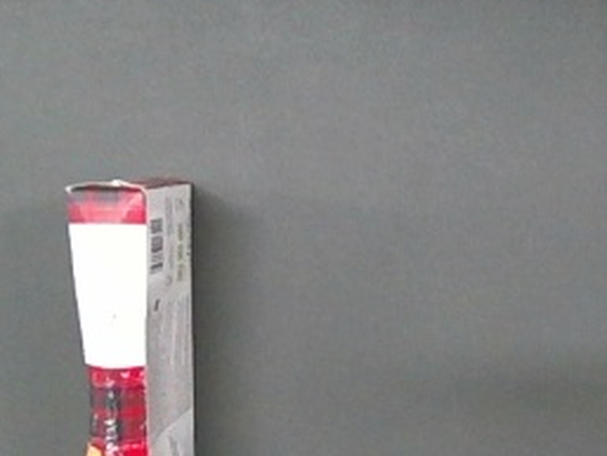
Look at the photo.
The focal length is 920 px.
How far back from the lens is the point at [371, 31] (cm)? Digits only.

53.1

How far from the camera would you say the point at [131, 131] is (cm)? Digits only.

54.7

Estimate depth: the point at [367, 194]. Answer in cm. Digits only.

53.8

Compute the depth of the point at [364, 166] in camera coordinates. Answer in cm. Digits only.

53.7

